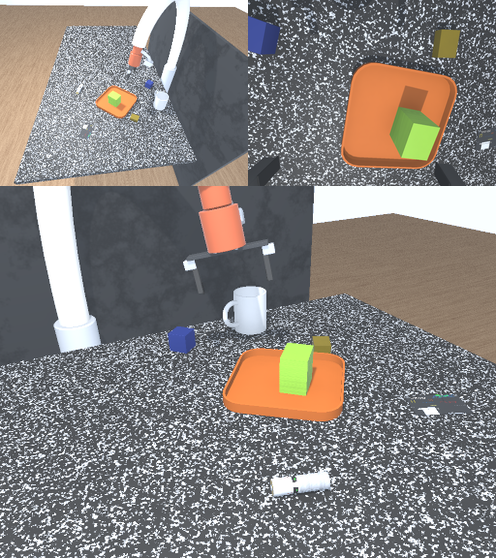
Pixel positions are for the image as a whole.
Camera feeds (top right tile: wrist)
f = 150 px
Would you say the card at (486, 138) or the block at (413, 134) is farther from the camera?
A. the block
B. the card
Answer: B. the card
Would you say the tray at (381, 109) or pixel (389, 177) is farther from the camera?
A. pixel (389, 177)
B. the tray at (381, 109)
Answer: A. pixel (389, 177)
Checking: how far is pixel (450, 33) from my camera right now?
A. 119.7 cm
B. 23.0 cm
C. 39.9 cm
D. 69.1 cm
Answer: B. 23.0 cm
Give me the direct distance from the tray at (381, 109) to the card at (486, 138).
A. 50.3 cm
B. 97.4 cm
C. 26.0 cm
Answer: C. 26.0 cm
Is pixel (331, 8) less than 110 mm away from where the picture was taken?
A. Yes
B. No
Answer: B. No
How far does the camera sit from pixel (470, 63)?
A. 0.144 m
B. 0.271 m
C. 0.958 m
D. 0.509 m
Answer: B. 0.271 m
